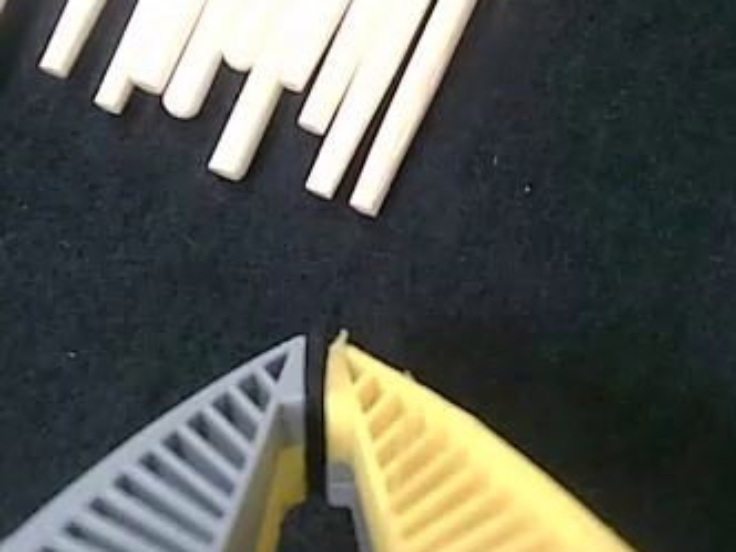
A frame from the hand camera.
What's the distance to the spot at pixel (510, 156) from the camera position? 0.155 m
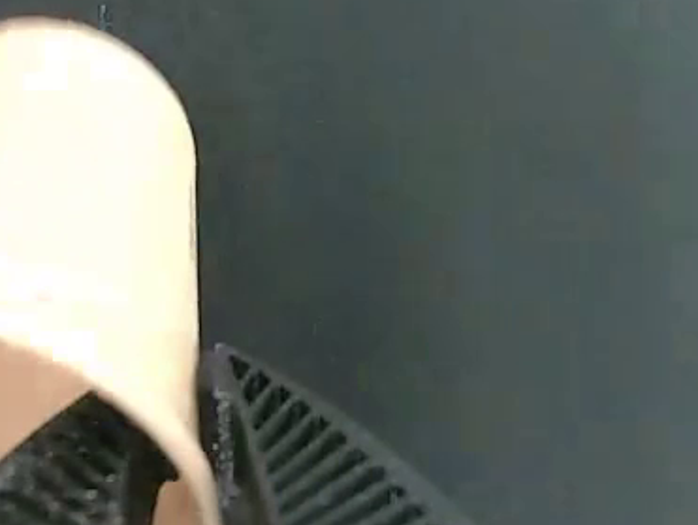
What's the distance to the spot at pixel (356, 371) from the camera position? 0.259 m
